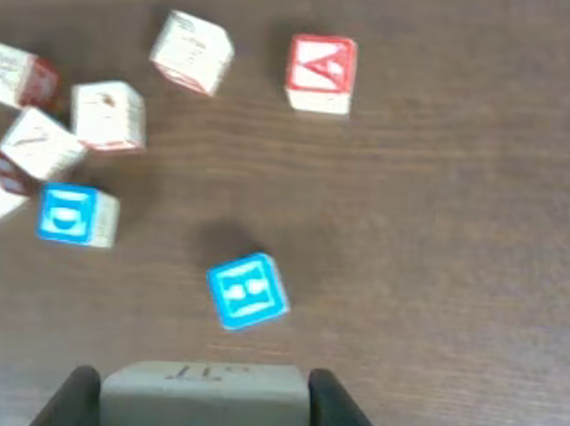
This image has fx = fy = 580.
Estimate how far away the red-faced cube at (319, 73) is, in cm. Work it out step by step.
Actual span ≈ 3.2 cm
Opposite edges: (287, 70), (353, 77)
Apparent span = √((353 - 287)² + (77 - 70)²) = 66 px
Distance = focal length × actual span / apparent span = 580 × 3.2 / 66 = 28.1 cm
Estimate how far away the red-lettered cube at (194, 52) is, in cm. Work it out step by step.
Actual span ≈ 4.1 cm
Opposite edges: (159, 35), (227, 69)
Apparent span = √((227 - 159)² + (69 - 35)²) = 76 px
Distance = focal length × actual span / apparent span = 580 × 4.1 / 76 = 31.3 cm
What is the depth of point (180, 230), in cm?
32.2
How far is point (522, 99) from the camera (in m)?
0.29
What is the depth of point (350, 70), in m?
0.28
